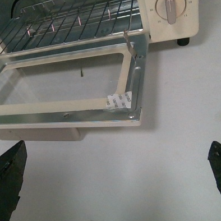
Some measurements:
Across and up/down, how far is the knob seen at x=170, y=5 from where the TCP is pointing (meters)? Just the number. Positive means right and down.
[0.082, -0.031]
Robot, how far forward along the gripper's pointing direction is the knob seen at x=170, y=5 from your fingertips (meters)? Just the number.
0.210
